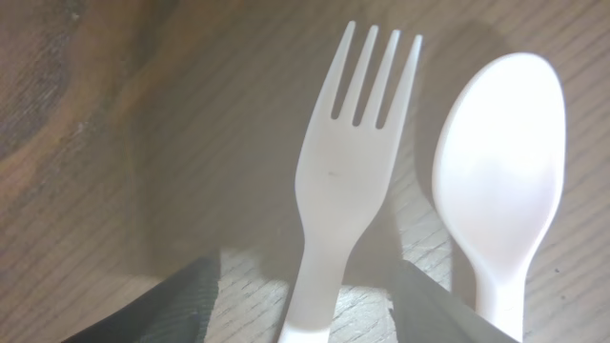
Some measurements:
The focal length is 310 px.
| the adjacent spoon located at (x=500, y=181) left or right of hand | Right |
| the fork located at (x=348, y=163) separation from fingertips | 40 millimeters |
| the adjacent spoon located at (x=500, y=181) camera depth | 81 millimeters |
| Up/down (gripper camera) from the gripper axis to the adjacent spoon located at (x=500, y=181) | Up |
